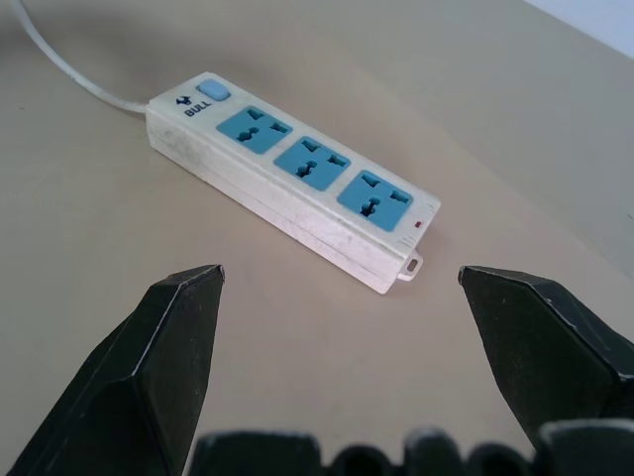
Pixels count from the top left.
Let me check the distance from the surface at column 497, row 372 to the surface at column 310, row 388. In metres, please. Just about 0.120 metres.
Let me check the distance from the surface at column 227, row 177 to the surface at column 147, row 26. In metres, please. Just about 0.213 metres.
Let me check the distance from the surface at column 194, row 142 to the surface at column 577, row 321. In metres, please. Just about 0.214 metres.
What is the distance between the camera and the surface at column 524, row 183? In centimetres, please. 32.9 centimetres from the camera.
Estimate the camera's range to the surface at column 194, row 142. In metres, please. The camera is 0.232 metres from the surface at column 194, row 142.
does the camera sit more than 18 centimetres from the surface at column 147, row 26 Yes.
